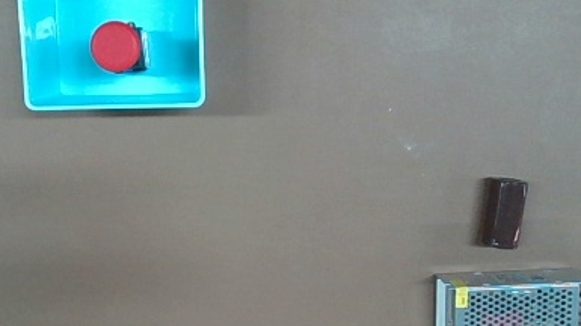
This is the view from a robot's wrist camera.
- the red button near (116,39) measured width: 3.8 centimetres.
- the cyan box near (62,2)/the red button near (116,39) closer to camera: The red button.
